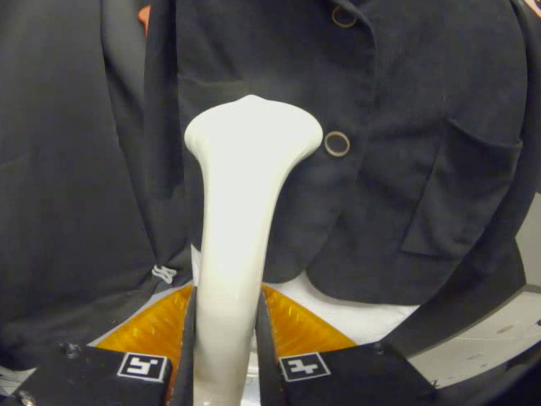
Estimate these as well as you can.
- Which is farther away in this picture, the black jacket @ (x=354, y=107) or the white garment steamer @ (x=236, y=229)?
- The black jacket
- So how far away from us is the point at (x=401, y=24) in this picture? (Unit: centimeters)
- Approximately 13.9cm
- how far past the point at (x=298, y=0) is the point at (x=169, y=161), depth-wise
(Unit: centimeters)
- Approximately 14.9cm
